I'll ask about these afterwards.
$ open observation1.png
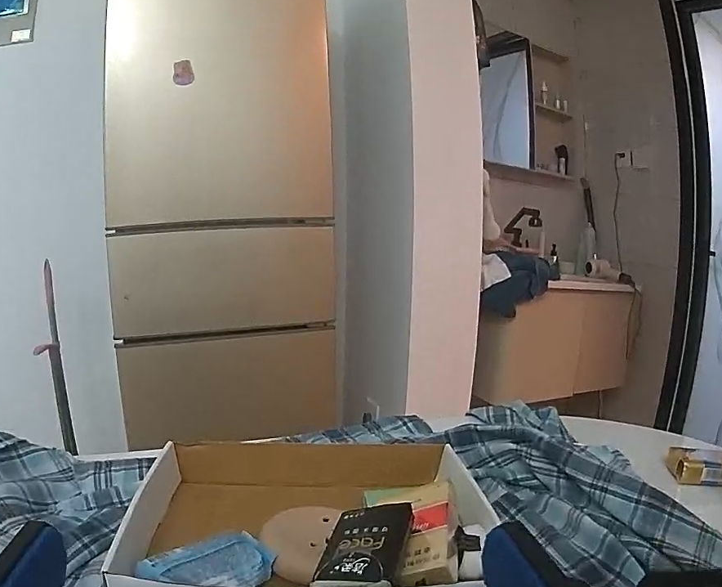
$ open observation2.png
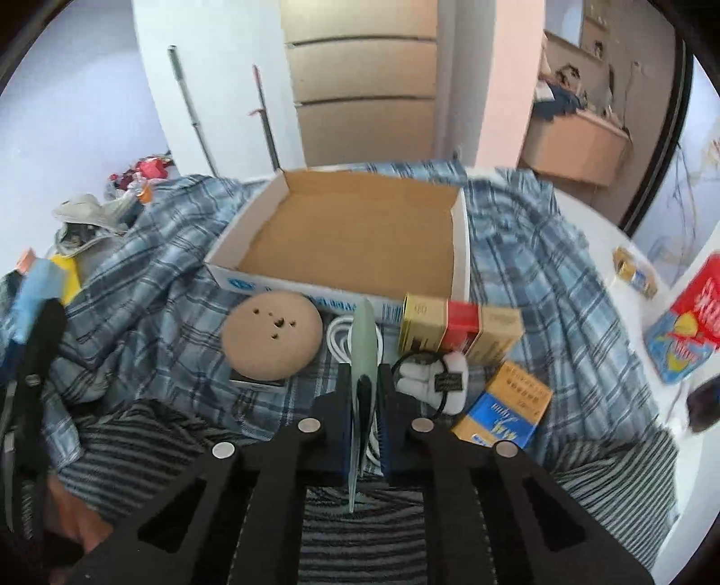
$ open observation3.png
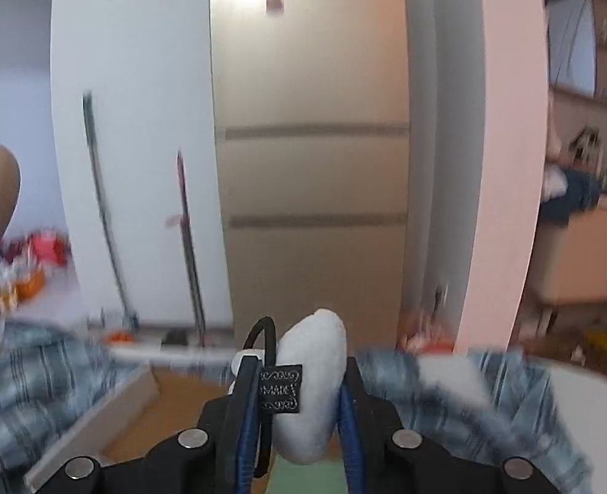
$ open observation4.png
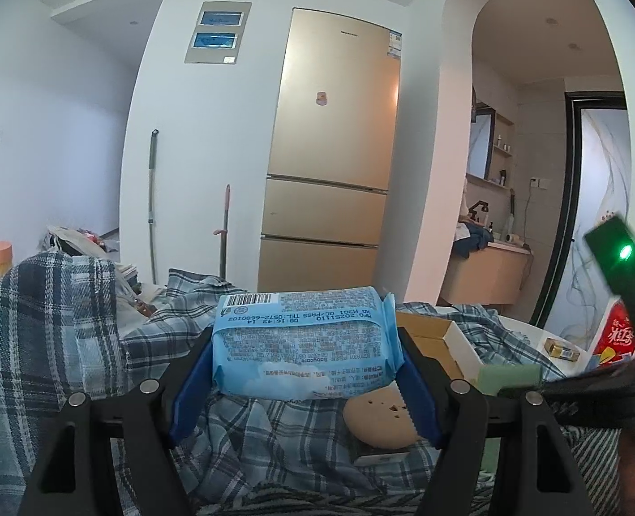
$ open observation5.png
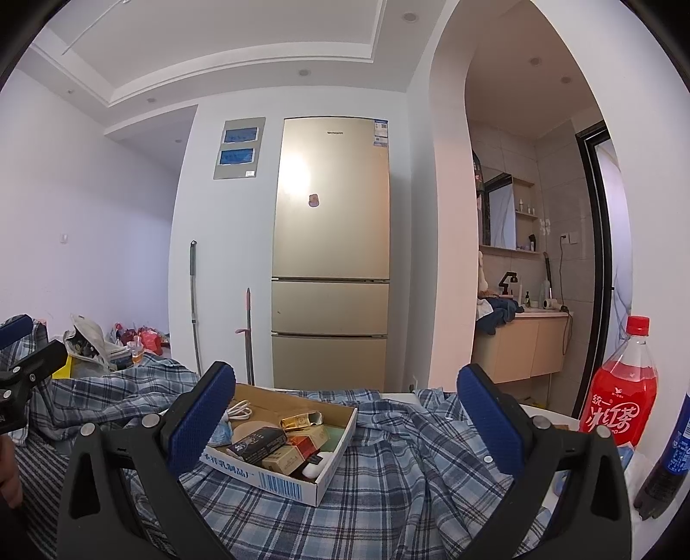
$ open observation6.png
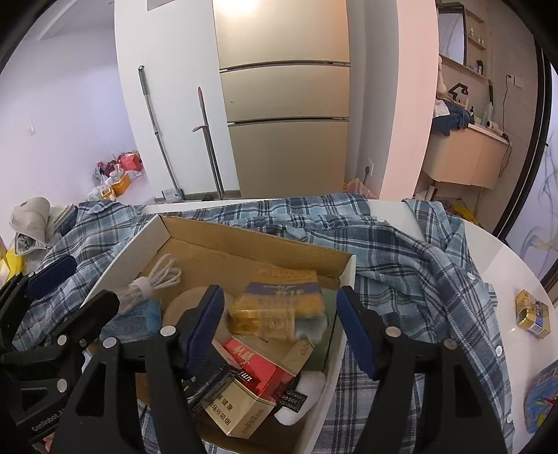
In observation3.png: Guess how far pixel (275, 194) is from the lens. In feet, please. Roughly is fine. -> 3 feet
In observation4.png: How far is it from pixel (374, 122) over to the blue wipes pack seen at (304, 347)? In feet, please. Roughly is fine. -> 4 feet
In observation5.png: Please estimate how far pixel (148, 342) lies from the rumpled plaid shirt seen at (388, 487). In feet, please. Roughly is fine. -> 10 feet
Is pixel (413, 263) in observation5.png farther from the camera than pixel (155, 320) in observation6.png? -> yes
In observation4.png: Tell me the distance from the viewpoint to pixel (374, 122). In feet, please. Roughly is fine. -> 3 feet
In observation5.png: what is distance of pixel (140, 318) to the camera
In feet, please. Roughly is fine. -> 9 feet
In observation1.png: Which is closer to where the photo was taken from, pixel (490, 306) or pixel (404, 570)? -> pixel (404, 570)
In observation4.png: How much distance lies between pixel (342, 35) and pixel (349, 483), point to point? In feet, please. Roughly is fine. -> 5 feet
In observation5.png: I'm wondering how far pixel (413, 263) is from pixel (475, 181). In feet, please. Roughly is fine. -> 2 feet
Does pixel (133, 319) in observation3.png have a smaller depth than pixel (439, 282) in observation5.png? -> no
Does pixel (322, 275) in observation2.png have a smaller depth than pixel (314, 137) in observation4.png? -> yes
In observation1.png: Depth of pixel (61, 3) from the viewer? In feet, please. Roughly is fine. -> 4 feet
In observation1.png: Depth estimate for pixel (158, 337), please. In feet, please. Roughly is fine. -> 3 feet
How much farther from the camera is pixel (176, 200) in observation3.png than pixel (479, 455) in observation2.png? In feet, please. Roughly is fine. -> 5 feet
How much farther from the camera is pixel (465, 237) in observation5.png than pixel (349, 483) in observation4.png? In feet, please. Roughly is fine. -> 4 feet
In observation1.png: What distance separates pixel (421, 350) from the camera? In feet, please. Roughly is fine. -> 5 feet
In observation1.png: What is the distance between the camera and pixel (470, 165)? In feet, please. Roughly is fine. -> 5 feet
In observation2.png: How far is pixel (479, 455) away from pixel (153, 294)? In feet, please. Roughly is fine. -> 1 foot
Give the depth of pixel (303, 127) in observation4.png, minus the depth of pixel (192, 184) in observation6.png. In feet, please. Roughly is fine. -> -2 feet
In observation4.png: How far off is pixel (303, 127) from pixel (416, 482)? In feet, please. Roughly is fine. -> 4 feet
